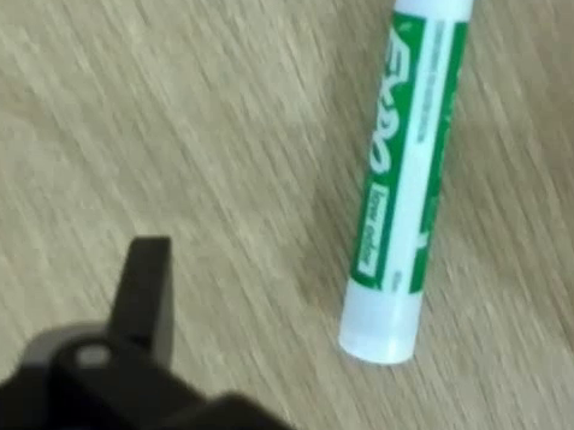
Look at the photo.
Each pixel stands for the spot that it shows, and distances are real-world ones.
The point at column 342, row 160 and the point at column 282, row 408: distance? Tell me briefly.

Straight line: 6.9 cm.

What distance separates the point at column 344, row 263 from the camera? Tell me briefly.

Roughly 22.1 cm from the viewpoint.

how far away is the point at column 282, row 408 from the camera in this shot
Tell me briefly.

Estimated at 23.3 cm.

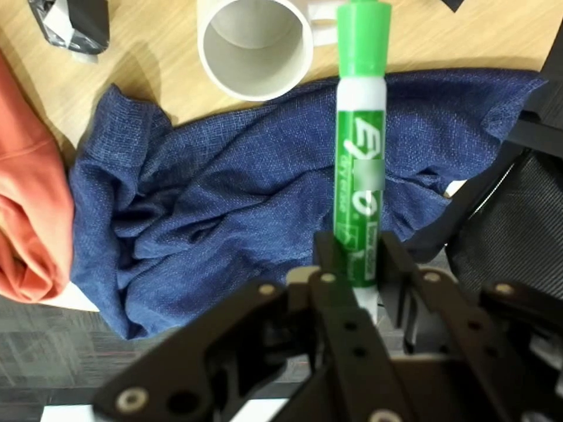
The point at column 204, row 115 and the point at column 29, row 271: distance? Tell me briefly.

Straight line: 36.6 cm.

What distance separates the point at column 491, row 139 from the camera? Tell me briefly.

Roughly 46.4 cm from the viewpoint.

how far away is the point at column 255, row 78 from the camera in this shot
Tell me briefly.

Estimated at 38.9 cm.

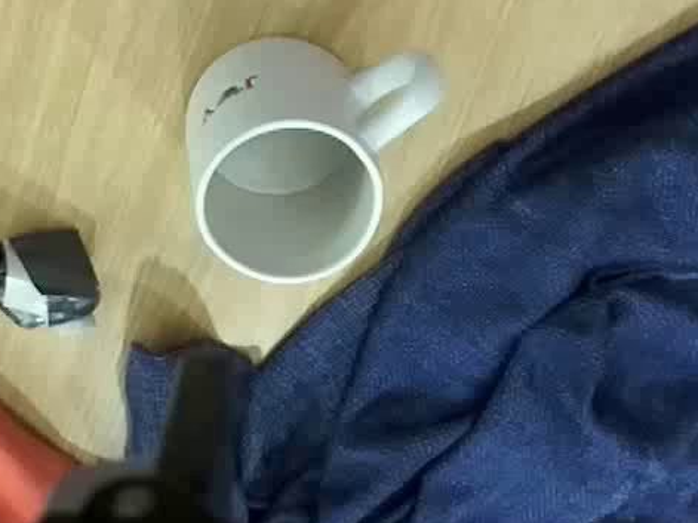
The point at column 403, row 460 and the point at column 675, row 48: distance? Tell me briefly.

Straight line: 29.6 cm.

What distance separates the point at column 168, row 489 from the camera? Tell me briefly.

Roughly 11.8 cm from the viewpoint.

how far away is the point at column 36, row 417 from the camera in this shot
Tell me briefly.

Estimated at 68.9 cm.

